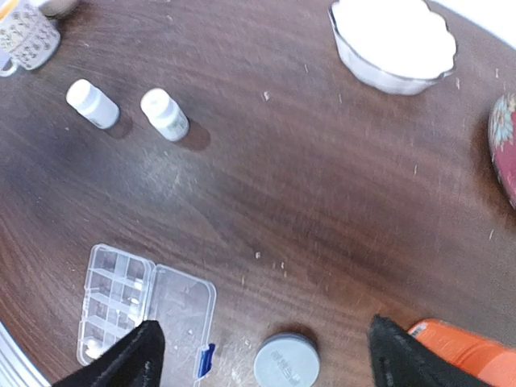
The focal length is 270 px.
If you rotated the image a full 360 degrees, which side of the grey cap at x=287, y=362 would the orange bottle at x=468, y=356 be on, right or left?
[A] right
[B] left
A
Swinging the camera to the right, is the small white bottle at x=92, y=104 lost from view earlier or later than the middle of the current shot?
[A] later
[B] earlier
B
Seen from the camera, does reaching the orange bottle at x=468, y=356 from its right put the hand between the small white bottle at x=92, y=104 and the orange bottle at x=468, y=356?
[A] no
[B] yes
A
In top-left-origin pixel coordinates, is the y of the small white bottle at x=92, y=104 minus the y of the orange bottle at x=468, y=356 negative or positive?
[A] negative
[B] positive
A
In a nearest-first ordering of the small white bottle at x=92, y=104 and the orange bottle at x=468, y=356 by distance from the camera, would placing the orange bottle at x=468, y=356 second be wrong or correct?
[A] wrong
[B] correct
A
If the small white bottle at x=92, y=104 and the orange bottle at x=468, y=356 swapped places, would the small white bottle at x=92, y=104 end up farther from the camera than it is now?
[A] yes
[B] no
B
